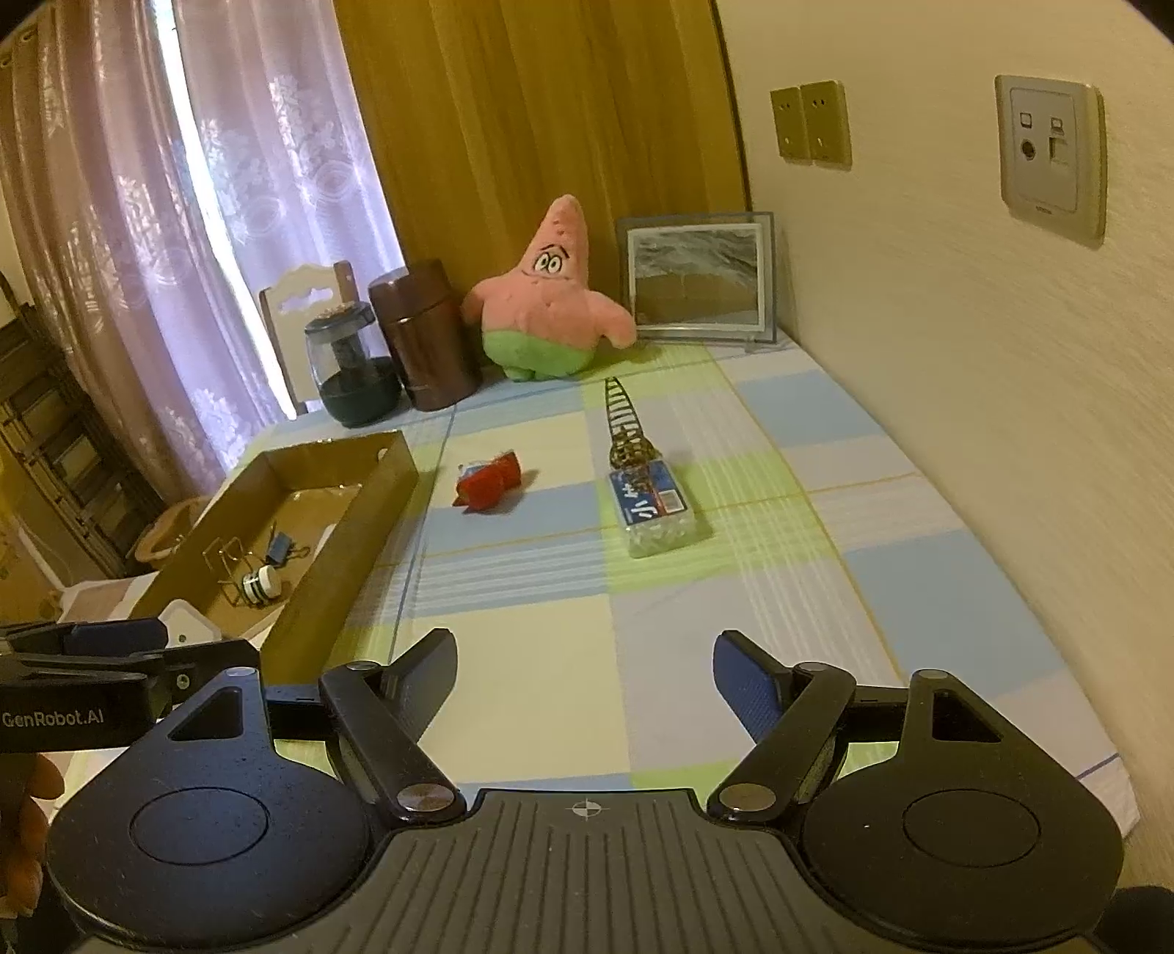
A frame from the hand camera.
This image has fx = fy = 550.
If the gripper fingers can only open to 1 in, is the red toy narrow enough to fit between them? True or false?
false

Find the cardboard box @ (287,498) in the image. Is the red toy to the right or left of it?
right

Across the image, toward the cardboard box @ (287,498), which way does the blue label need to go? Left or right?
left

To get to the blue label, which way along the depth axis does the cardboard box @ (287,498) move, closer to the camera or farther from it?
closer

